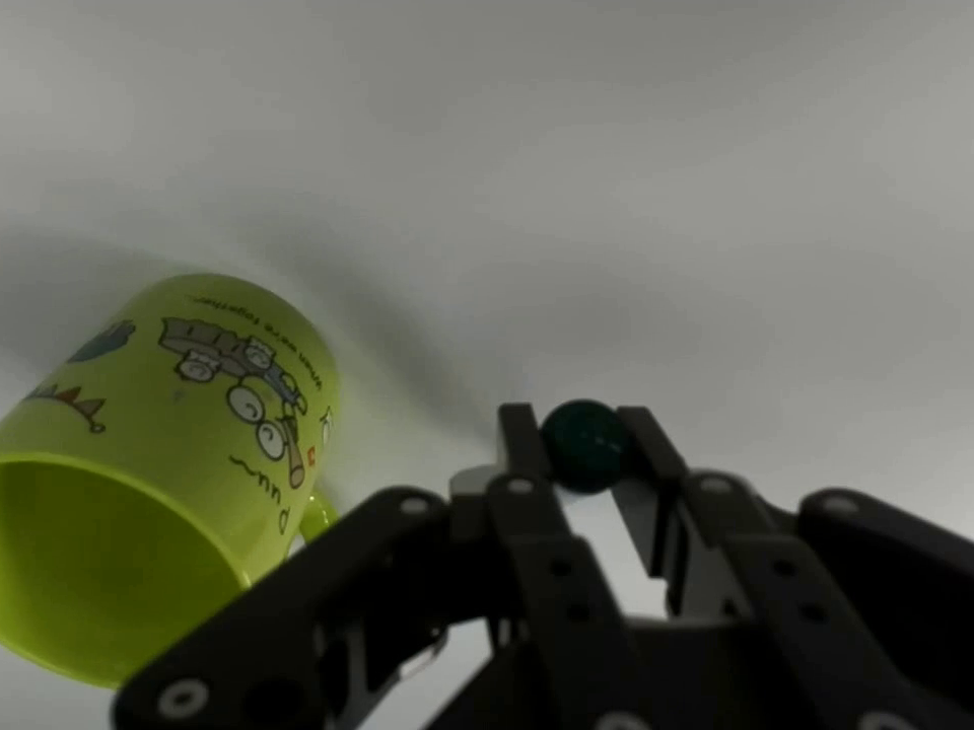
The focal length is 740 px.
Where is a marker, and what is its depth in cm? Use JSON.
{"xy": [584, 447], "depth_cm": 15.7}
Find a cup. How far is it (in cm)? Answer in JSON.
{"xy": [146, 430], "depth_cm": 17.8}
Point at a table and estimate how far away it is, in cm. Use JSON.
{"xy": [756, 202], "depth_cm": 20.8}
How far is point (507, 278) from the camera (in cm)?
22.9
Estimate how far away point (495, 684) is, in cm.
8.6
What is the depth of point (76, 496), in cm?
23.0
